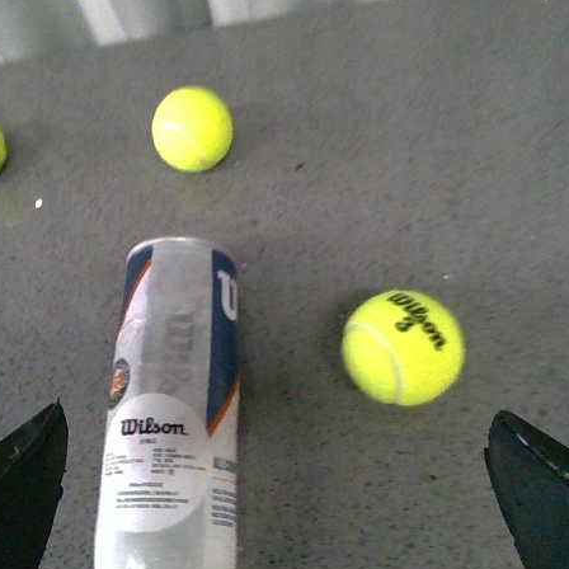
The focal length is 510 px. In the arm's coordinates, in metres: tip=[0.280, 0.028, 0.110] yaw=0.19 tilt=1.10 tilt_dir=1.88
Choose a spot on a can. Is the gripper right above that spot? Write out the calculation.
Can: pixel (169, 418)
Spot straight below the gripper: (326, 553)
Error right in the image ~ -0.071 m
Error up in the image ~ 0.056 m
Image right, in the arm's axes = (cos(yaw), sin(yaw)) = (cos(0.19), sin(0.19)) = (0.982, 0.189)
Image up, in the arm's axes = (-sin(yaw), cos(yaw)) = (-0.189, 0.982)
Move = error right * image right + error up * image up = -0.071 * (0.982, 0.189) + 0.056 * (-0.189, 0.982) = (-0.080, 0.042) m
New position = tip + move = (0.280, 0.028) + (-0.080, 0.042) = (0.200, 0.070) m
Length of the move = sqrt((-0.080)**2 + 0.042**2) = 0.090 m
Lined up (within 0.02 m)? 0.090 >= 0.02, so no
